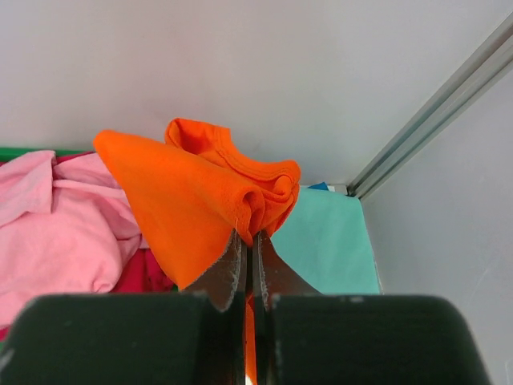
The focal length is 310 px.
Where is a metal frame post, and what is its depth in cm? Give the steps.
Location: (433, 112)
Endpoints: (427, 101), (450, 122)
Apparent span = √((450 - 427)² + (122 - 101)²) = 31 px
Real span ≈ 4.0 cm
Depth = focal length × real span / apparent span = 310 × 4.0 / 31 = 40.0 cm
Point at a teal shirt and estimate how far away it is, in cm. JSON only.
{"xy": [329, 249], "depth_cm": 44.7}
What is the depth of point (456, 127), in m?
0.40
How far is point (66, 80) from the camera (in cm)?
33.5
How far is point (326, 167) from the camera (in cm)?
53.7
